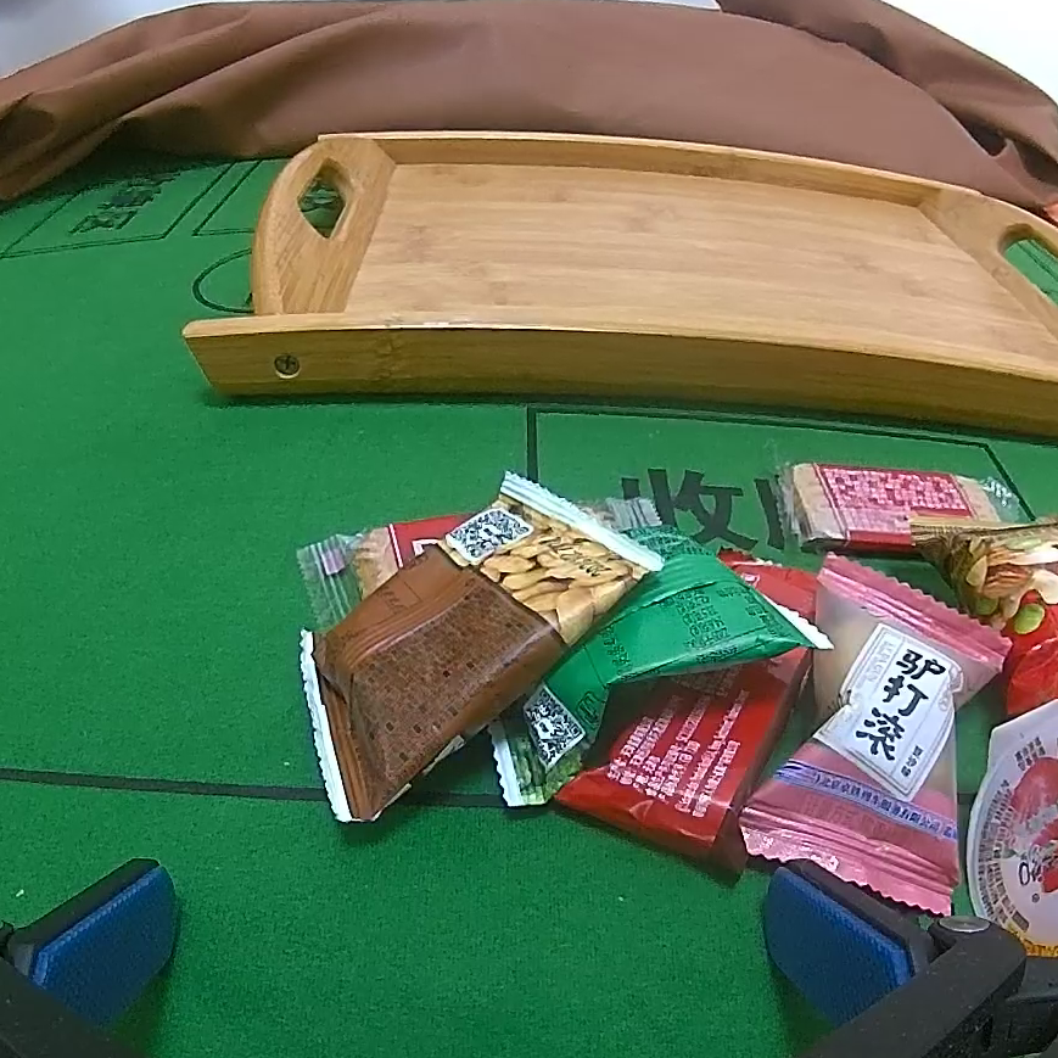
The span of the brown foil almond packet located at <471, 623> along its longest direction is 7.1 cm.
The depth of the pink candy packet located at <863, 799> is 15.5 cm.
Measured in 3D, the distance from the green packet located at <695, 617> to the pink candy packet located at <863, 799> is 4.6 cm.
